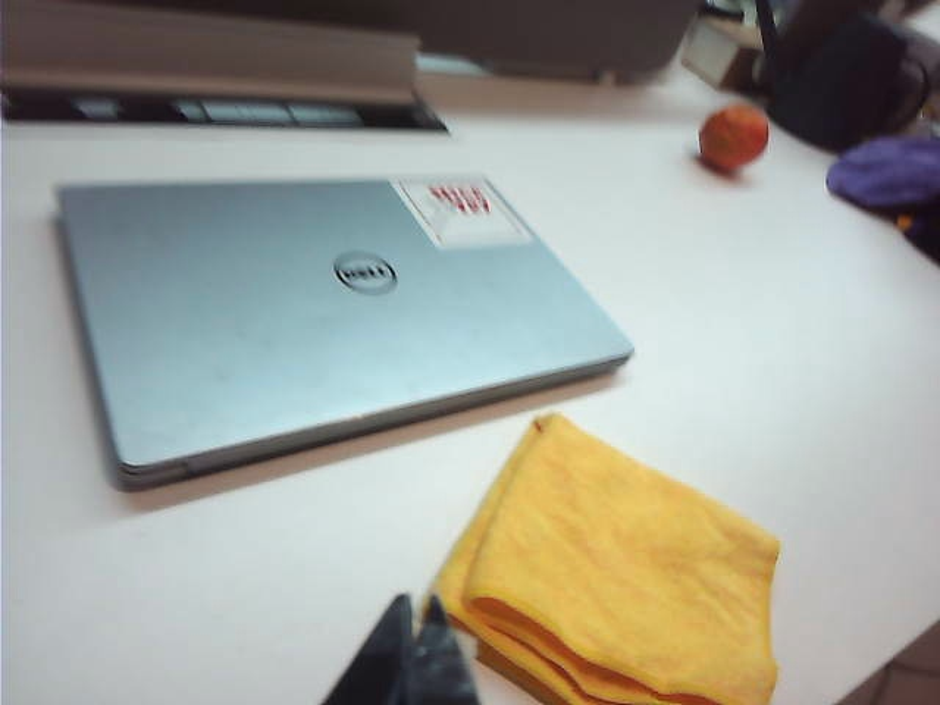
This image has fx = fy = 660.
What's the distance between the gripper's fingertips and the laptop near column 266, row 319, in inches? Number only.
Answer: 12.3
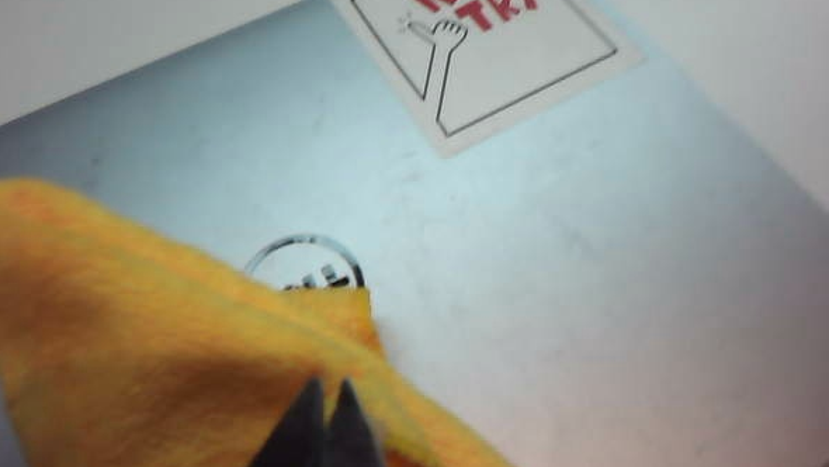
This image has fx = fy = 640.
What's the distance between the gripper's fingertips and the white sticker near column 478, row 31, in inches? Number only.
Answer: 7.1
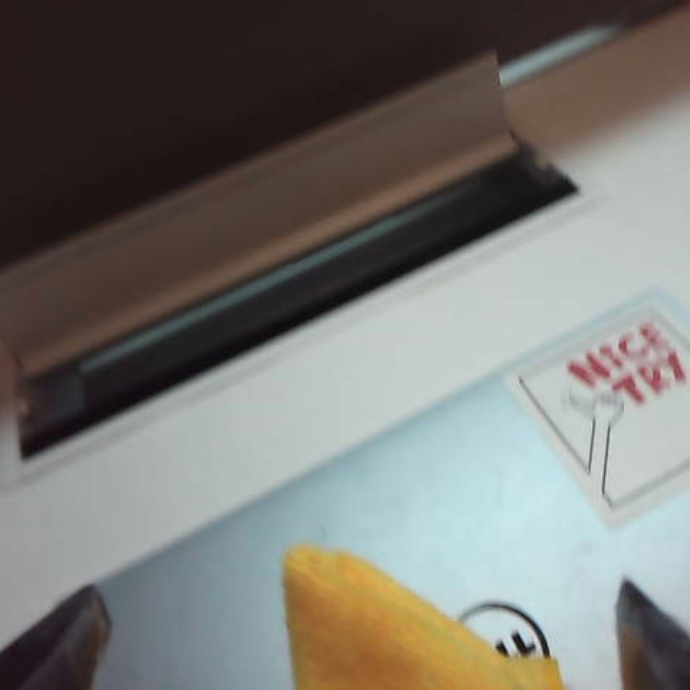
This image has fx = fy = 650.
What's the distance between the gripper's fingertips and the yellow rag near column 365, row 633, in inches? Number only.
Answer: 4.3
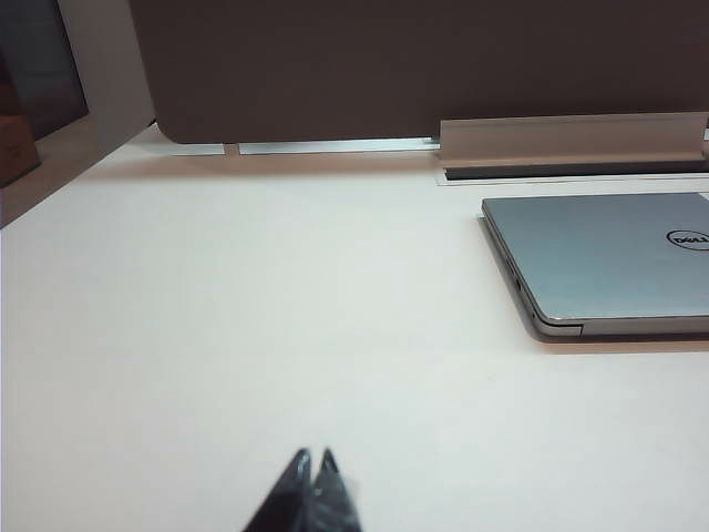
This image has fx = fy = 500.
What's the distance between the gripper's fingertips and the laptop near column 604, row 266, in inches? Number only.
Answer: 14.7
